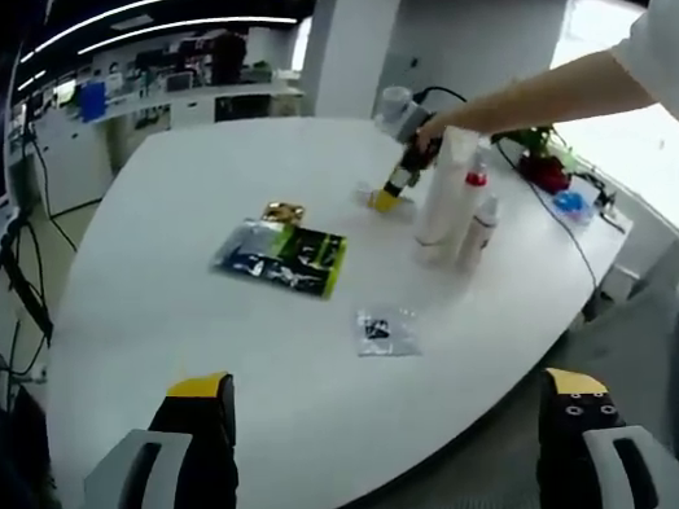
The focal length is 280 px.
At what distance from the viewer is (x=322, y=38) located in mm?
2108

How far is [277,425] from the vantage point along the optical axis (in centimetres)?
18.2

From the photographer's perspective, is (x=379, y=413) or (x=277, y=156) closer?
(x=379, y=413)

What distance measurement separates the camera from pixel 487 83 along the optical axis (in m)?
2.005

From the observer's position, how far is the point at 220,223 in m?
0.387

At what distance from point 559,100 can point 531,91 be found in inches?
1.46

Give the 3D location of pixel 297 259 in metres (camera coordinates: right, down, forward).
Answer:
(-0.052, 0.006, 0.337)

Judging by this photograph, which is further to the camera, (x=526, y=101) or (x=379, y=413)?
(x=526, y=101)

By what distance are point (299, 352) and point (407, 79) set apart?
3.449 m

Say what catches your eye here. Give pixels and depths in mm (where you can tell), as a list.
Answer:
- small clear packet [381, 330]
- gold sachet [280, 214]: 419 mm
- green-and-black sachet [280, 260]: 331 mm
- shorter red-topped bottle [476, 180]: 308 mm
- tall white bottle [436, 198]: 306 mm

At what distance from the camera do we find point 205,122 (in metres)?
1.871

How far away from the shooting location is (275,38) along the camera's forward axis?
4.043 metres

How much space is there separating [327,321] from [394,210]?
0.275 meters

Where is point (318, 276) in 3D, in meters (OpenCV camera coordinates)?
(-0.025, 0.026, 0.320)

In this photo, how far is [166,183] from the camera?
1.581 feet

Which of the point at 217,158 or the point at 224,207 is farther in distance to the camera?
the point at 217,158

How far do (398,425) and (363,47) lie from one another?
3.033 m

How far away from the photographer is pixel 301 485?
0.477ft
